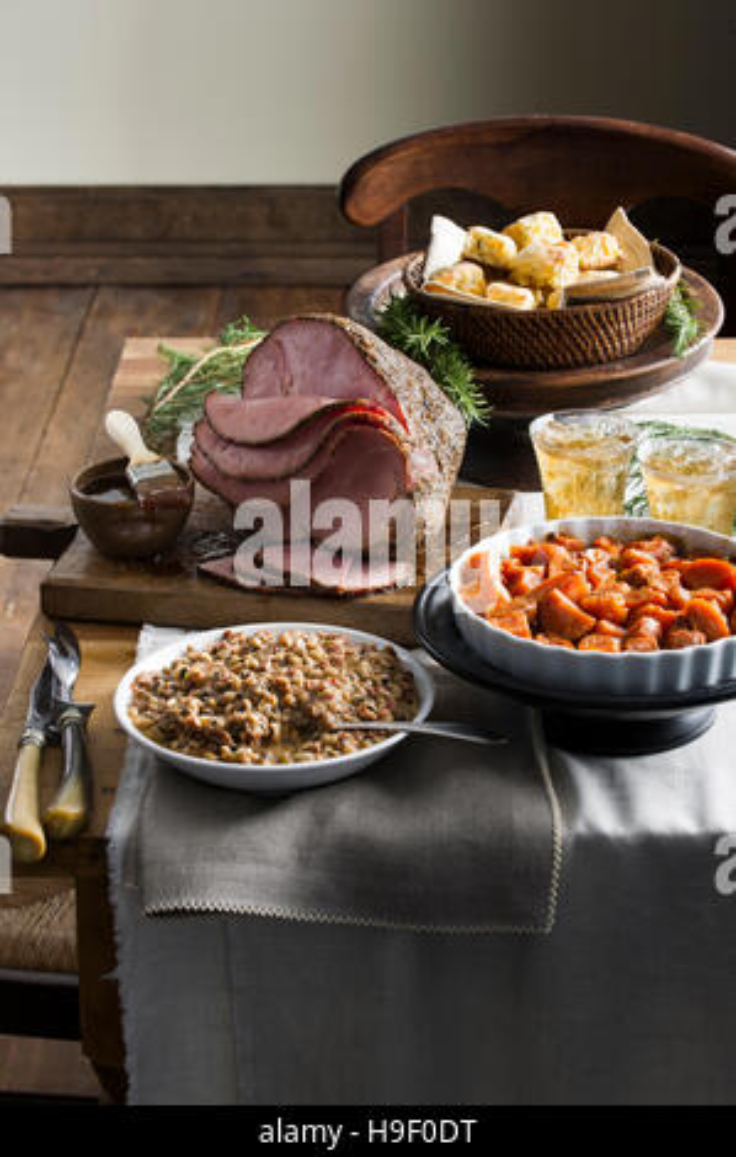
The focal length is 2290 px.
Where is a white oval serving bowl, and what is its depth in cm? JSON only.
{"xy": [274, 769], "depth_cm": 179.2}
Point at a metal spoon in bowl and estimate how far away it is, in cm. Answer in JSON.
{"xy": [429, 729], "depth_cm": 183.5}
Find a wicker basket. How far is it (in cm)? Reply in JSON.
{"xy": [552, 326], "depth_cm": 234.9}
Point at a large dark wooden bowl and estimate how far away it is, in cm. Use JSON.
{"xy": [562, 382], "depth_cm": 234.9}
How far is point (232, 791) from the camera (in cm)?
184.0
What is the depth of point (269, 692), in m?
1.856
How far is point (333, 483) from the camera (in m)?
2.153
